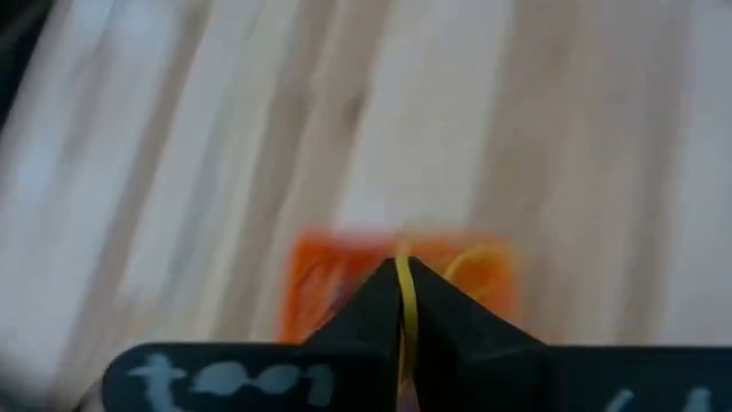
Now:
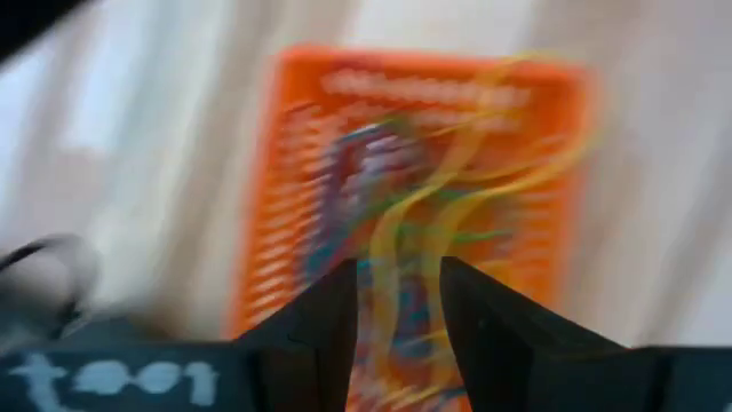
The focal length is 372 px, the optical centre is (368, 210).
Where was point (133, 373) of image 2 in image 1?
on the gripper
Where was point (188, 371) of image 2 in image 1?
on the gripper
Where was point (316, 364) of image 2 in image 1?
on the gripper
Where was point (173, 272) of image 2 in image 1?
out of view
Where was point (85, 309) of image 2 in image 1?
out of view
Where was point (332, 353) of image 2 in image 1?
on the gripper
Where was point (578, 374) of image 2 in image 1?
on the gripper
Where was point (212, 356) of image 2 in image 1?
on the gripper
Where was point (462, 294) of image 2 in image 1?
on the gripper
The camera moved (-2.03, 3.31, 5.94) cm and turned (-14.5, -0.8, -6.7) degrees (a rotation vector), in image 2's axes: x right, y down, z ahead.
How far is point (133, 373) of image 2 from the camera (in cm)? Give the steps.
Same point in image 1: it moves with the camera, so can't triangulate
Depth by eye ≈ 3.5 cm
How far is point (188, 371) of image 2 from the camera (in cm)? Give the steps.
Same point in image 1: it moves with the camera, so can't triangulate
Depth by eye ≈ 3.5 cm
